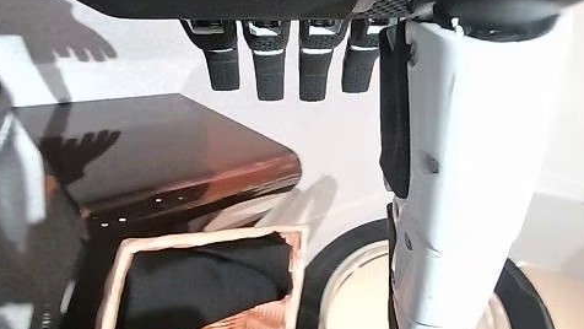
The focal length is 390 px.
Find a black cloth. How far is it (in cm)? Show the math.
Pixel: (180, 290)
Opposite edges: (119, 313), (286, 244)
Size in pixels = sqrt((286 - 119)^2 + (313 - 244)^2) = 181 px
Physical size ≈ 18.9 cm
Distance from the camera = focal length * physical size / size in pixels = 390 * 18.9 / 181 = 40.7 cm
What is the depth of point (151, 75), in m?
0.721
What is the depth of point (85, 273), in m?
0.381
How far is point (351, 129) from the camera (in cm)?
112.4
